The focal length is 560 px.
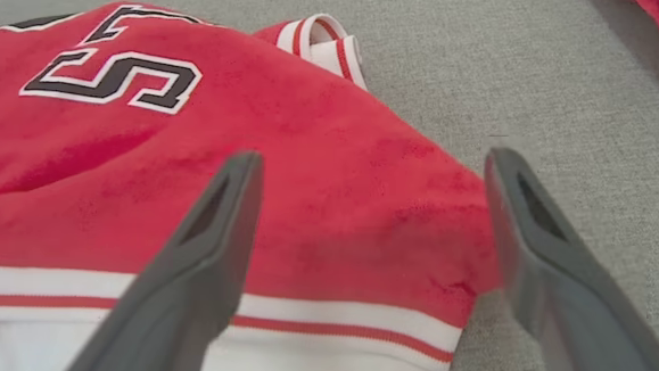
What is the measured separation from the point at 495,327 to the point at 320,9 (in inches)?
8.45

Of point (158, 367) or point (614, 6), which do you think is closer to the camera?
point (158, 367)

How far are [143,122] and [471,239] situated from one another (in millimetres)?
133

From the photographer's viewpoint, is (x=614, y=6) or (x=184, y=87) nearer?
(x=184, y=87)

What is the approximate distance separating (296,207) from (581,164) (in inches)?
4.76

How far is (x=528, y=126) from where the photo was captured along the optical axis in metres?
0.232

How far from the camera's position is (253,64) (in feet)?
0.707

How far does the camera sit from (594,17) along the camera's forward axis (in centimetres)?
27.8

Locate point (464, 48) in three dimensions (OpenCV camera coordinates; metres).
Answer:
(0.070, -0.071, 0.276)

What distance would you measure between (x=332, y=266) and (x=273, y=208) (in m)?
0.026

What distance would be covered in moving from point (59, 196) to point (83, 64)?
0.194ft

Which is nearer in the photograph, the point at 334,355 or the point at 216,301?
the point at 216,301

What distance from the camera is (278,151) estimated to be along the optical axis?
7.50 inches

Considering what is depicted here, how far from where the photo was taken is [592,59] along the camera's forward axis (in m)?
0.255

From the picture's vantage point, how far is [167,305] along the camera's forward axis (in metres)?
0.079

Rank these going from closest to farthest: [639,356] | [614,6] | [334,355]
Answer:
1. [639,356]
2. [334,355]
3. [614,6]

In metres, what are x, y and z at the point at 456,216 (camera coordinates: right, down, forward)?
(0.037, 0.009, 0.157)

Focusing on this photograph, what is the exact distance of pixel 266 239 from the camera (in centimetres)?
17.2

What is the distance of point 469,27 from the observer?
28.6 cm

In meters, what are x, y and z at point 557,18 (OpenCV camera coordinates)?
(0.122, -0.090, 0.281)

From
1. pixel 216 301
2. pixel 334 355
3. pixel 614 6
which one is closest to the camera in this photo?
pixel 216 301

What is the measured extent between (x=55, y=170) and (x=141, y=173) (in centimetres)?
3.9

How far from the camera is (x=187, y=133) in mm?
209
